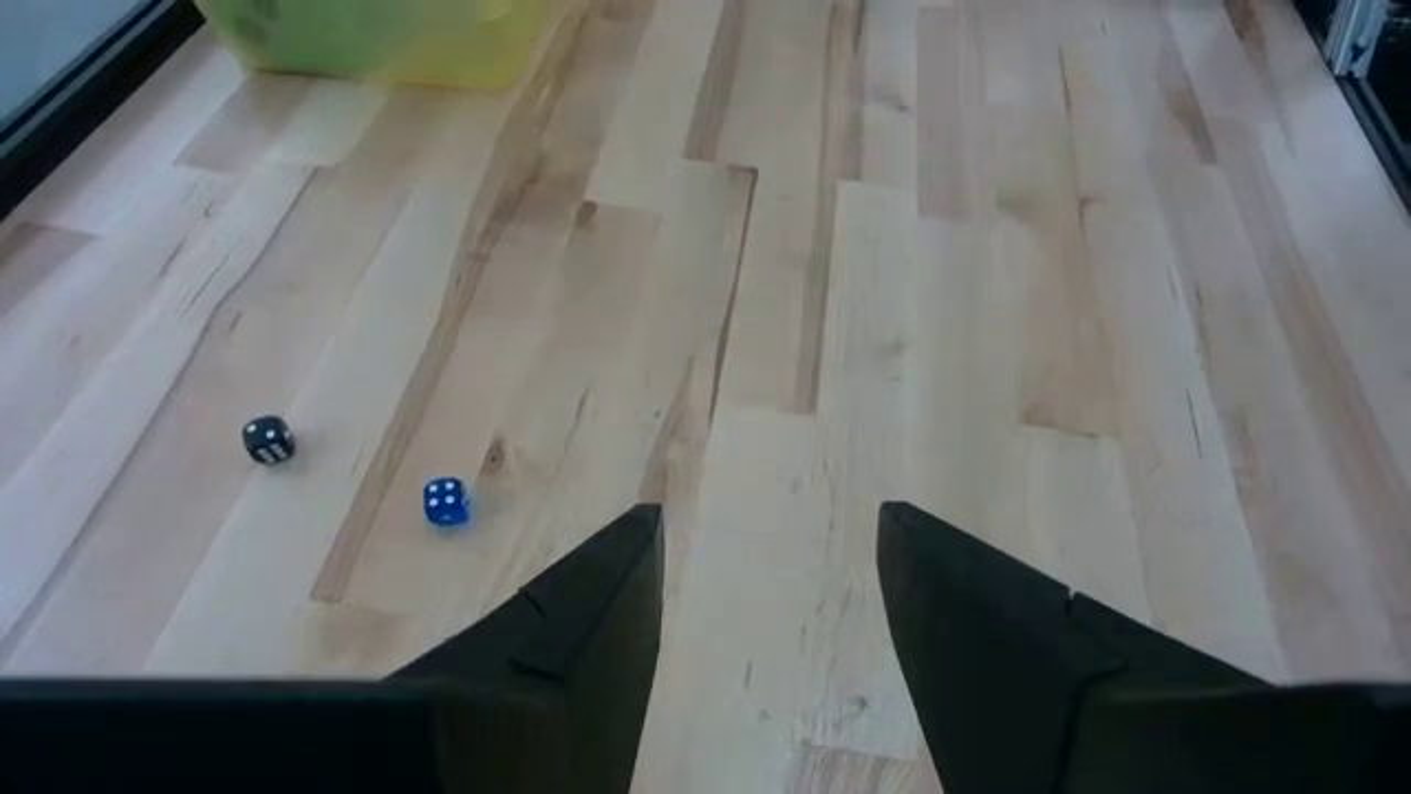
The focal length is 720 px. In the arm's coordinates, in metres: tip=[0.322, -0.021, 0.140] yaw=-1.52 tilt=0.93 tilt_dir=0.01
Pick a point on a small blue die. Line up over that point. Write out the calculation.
Small blue die: at (444, 497)
Spot straight below the gripper: (722, 715)
Gap right in the image ≈ -0.102 m
Gap up in the image ≈ 0.072 m
Image right, in the arm's axes = (cos(yaw), sin(yaw)) = (cos(-1.52), sin(-1.52)) = (0.051, -0.999)
Image up, in the arm's axes = (-sin(yaw), cos(yaw)) = (0.999, 0.051)
Move = gap right · image right + gap up · image up = -0.102 · (0.051, -0.999) + 0.072 · (0.999, 0.051) = (0.067, 0.106) m
New position = tip + move = (0.322, -0.021) + (0.067, 0.106) = (0.389, 0.085) m
Length of the move = √(0.067² + 0.106²) = 0.125 m
Already lined up (within 0.02 m)? 0.125 ≥ 0.02, so no
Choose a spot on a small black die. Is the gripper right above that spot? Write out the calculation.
Small black die: at (267, 433)
Spot straight below the gripper: (722, 715)
Gap right in the image ≈ -0.175 m
Gap up in the image ≈ 0.098 m
Image right, in the arm's axes = (cos(yaw), sin(yaw)) = (cos(-1.52), sin(-1.52)) = (0.051, -0.999)
Image up, in the arm's axes = (-sin(yaw), cos(yaw)) = (0.999, 0.051)
Move = gap right · image right + gap up · image up = -0.175 · (0.051, -0.999) + 0.098 · (0.999, 0.051) = (0.089, 0.180) m
New position = tip + move = (0.322, -0.021) + (0.089, 0.180) = (0.411, 0.159) m
Length of the move = √(0.089² + 0.180²) = 0.201 m
Lined up (within 0.02 m)? 0.201 ≥ 0.02, so no
